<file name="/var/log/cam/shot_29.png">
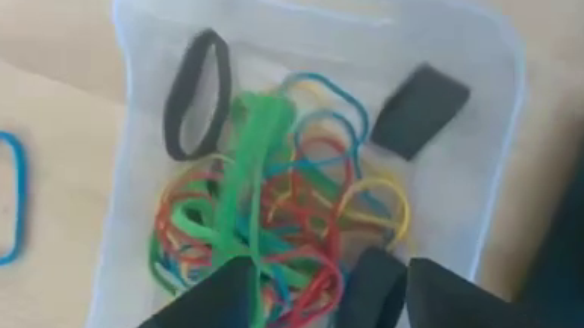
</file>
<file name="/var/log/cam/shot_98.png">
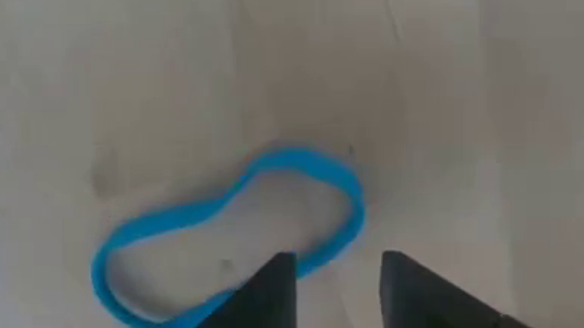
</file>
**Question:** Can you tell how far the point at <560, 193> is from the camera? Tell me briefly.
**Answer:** I'd estimate 11.4 centimeters.

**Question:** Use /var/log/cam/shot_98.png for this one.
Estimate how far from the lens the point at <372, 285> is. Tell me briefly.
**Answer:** 12.4 centimeters.

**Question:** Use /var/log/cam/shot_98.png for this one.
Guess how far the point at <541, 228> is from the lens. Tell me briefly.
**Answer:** Approximately 11.8 centimeters.

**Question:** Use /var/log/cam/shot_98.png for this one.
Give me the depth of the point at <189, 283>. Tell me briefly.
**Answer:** Looks like 12.1 centimeters.

